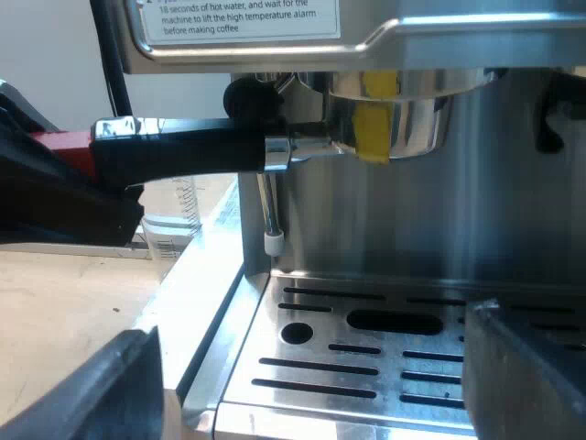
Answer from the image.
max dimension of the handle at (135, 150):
74 mm
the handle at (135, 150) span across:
25 mm
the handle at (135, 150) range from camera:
236 mm
